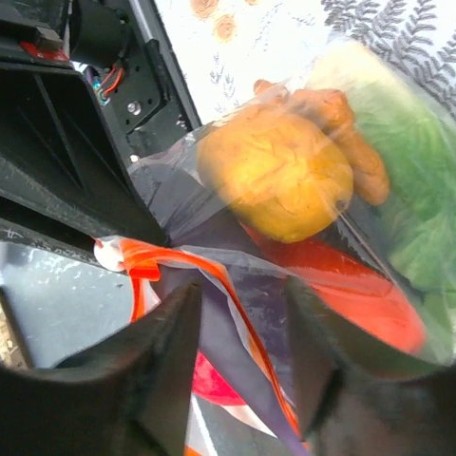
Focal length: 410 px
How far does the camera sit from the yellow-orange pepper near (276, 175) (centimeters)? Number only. 17.7
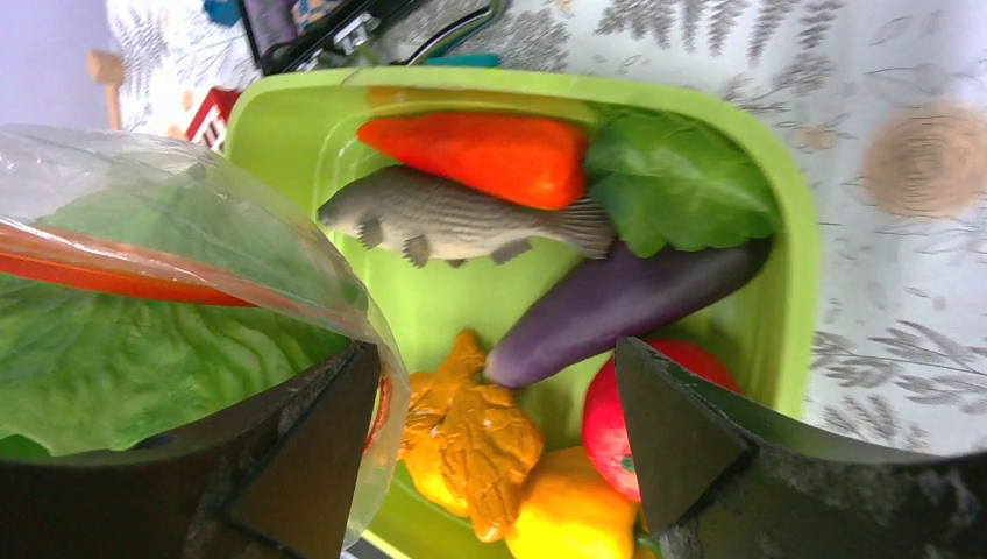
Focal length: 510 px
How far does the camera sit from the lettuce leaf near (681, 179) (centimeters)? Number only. 21.0
